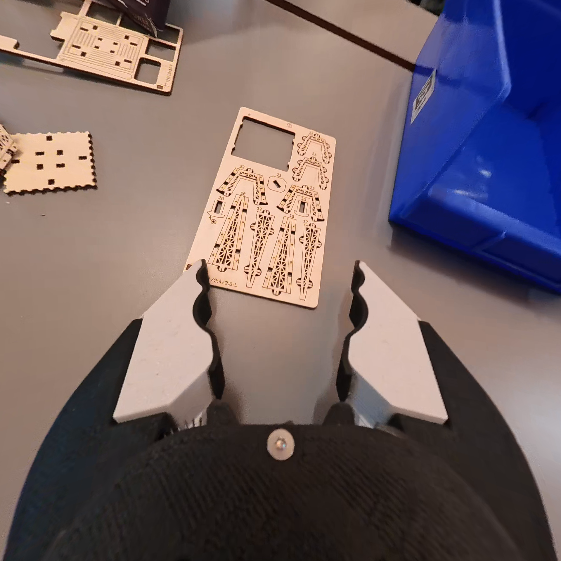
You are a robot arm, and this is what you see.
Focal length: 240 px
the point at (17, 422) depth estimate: 4.3in
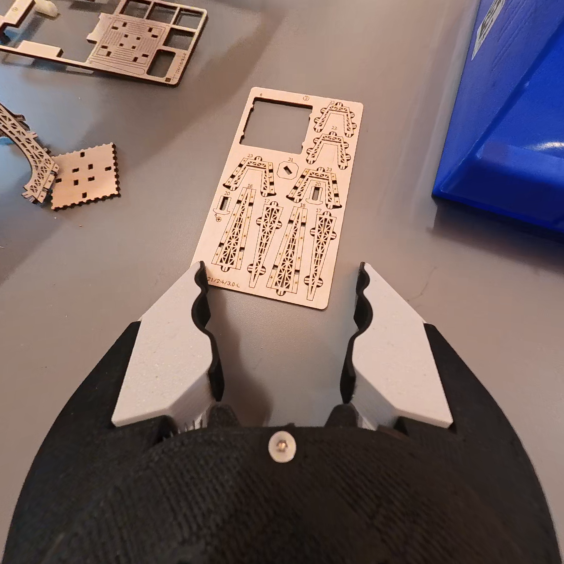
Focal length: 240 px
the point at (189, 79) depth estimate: 7.8in
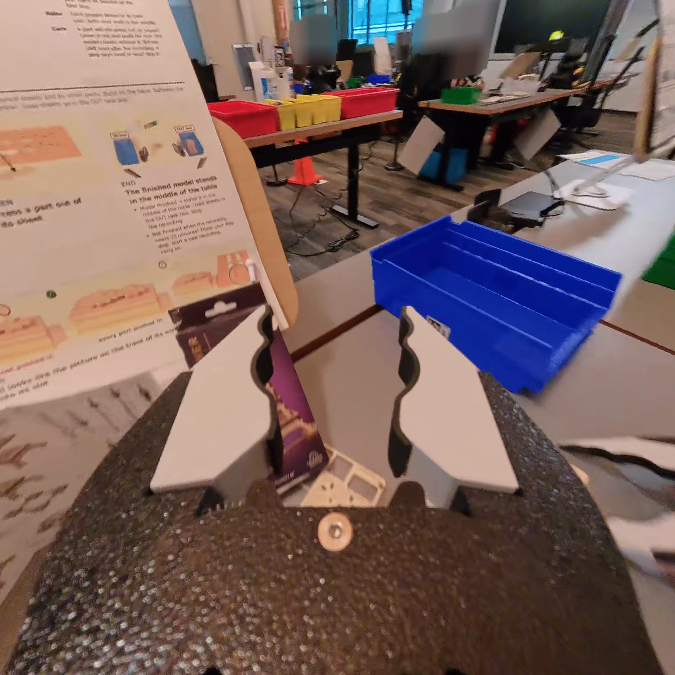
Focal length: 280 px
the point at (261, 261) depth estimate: 12.3in
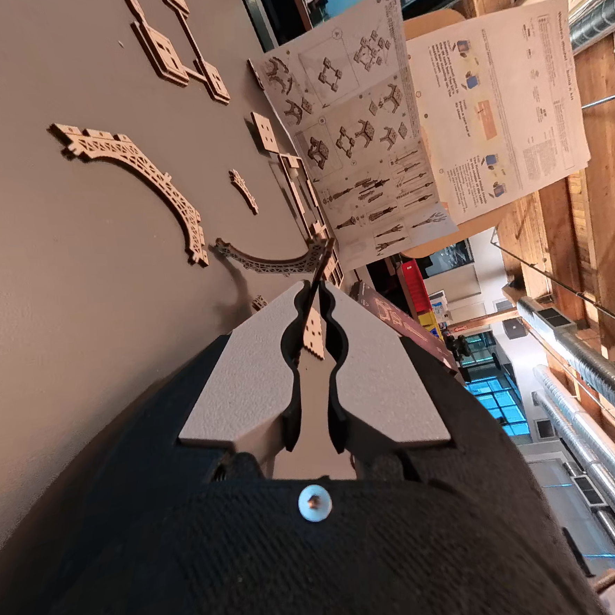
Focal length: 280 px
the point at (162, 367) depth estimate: 4.1in
